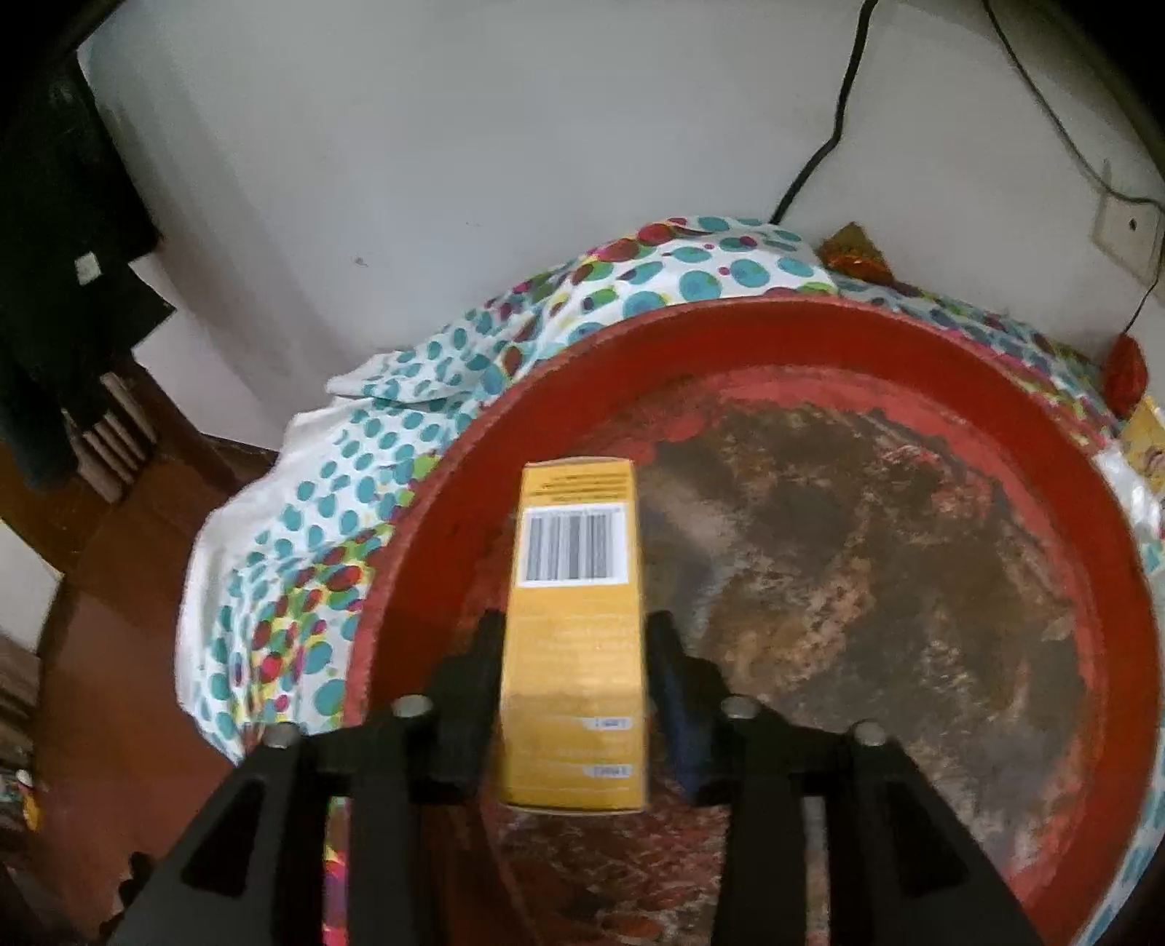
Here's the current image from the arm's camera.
width of the yellow box seen at (572, 714) in scene = 0.03 m
closer to viewer the worn red round tray vs the yellow box seen at (572, 714) = the yellow box
3D dist the worn red round tray seen at (871, 527) to the yellow box seen at (572, 714) = 0.14 m
